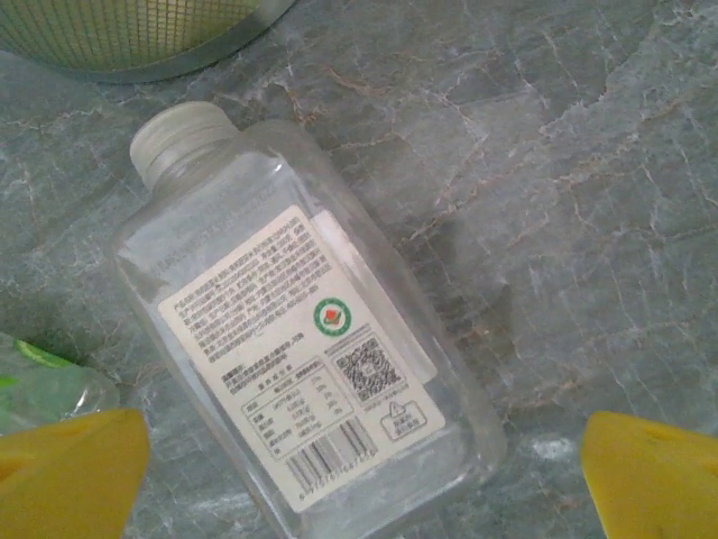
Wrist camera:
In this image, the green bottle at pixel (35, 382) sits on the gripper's left.
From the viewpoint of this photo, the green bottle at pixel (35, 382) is 18.6 centimeters away.
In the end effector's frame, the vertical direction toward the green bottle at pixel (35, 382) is down.
